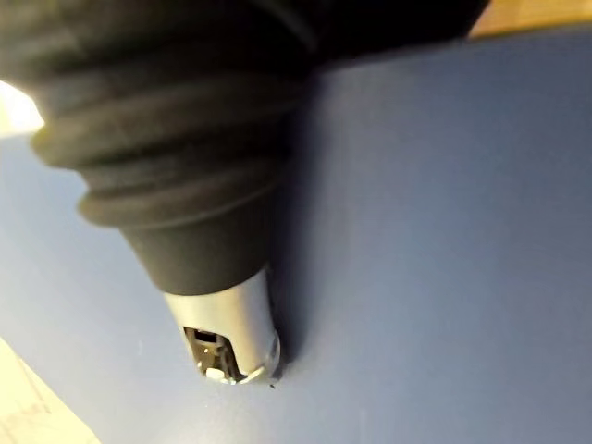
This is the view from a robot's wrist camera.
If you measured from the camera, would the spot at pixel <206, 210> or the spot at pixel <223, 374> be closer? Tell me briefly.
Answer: Closer: the spot at pixel <206, 210>
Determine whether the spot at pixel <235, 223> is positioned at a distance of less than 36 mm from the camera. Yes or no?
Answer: No
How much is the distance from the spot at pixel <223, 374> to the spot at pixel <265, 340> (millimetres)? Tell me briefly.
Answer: They're about 19 mm apart.
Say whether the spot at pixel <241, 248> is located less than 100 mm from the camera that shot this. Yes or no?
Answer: Yes
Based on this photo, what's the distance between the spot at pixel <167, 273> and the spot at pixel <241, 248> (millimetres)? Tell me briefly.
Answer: It comes to 20 mm.
